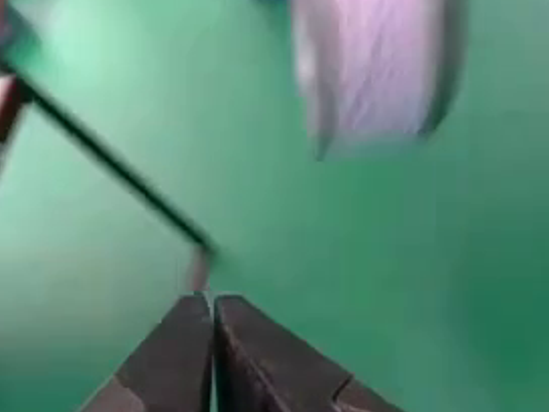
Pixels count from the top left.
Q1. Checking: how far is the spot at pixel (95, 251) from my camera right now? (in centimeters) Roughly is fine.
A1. 38 centimeters.

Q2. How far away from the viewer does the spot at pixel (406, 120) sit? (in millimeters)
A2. 170 millimeters.

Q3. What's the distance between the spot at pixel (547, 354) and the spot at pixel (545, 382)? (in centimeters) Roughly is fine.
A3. 1 centimeter.

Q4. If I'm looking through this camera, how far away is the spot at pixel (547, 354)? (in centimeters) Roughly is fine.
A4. 25 centimeters.

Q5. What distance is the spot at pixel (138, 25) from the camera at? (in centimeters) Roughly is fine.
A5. 49 centimeters.

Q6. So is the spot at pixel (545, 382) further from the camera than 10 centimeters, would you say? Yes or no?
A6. Yes.

